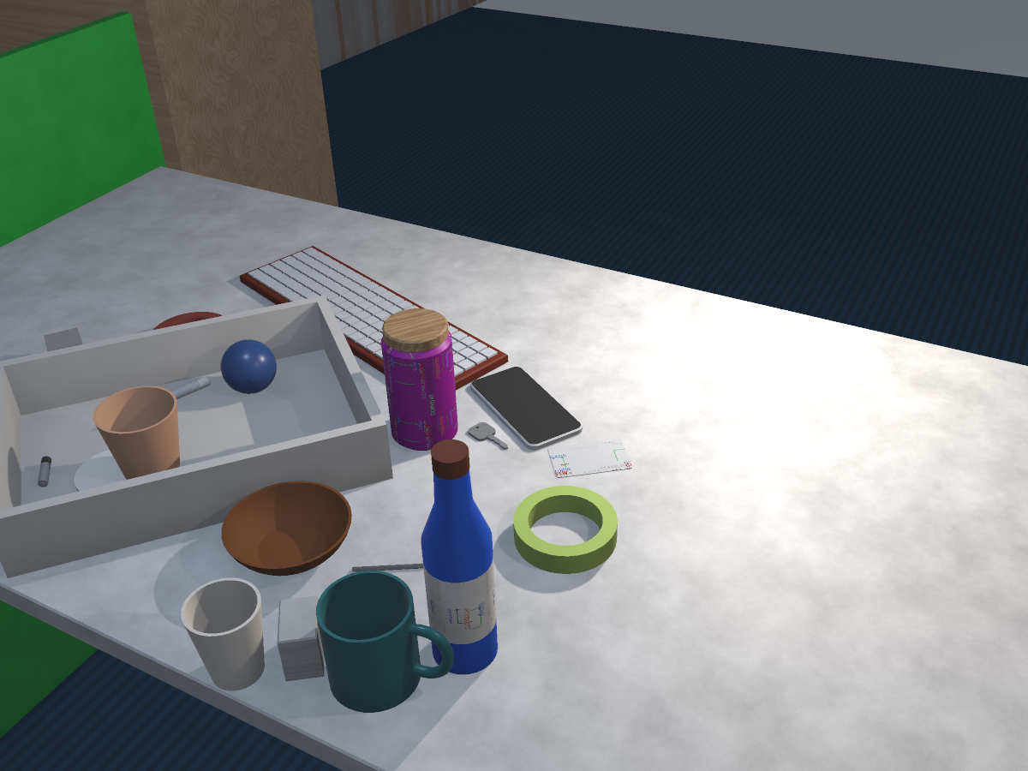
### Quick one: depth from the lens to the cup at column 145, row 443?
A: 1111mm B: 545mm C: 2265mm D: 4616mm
A

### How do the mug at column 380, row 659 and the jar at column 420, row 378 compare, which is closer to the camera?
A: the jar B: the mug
B

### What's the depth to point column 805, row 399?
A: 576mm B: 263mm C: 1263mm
C

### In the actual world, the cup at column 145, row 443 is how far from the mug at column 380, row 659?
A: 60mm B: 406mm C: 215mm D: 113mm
B

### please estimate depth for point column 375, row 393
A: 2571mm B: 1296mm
B

